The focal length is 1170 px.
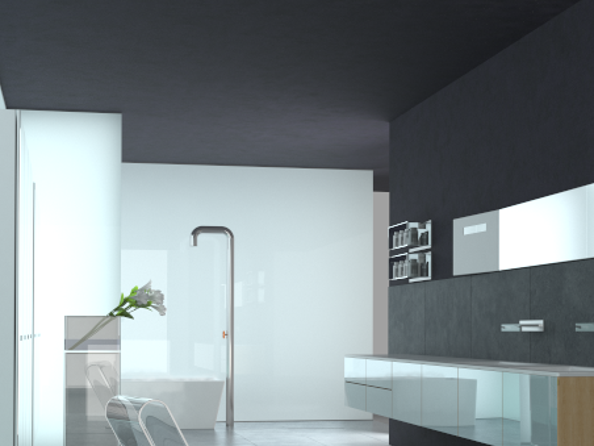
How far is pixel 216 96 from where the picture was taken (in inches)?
486

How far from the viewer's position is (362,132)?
1448 cm

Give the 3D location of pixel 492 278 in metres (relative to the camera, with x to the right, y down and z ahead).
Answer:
(1.73, 0.49, 10.31)

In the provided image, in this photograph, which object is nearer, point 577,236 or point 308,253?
point 577,236

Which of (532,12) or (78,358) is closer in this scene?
(532,12)

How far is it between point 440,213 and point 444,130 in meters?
0.83

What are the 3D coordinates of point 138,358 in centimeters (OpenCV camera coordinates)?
(-230, 196, 1679)

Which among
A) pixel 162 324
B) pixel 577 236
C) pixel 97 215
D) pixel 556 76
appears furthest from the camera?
pixel 162 324

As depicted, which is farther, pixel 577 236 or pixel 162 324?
pixel 162 324

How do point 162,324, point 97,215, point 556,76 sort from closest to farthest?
point 556,76
point 97,215
point 162,324

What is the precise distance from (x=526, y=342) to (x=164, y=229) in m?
8.48

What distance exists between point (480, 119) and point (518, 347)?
90.5 inches

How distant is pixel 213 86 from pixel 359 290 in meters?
6.43

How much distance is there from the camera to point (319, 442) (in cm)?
1382

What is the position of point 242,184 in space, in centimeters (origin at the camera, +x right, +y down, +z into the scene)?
(-81, -56, 1733)

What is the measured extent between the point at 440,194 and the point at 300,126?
9.19 ft

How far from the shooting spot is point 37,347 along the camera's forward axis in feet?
36.0

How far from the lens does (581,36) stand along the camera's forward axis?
344 inches

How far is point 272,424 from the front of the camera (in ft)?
54.3

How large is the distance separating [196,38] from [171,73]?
1350mm

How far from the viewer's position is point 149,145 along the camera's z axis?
15.5 meters

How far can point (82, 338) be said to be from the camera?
1213 centimetres

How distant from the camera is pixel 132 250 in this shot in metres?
16.9
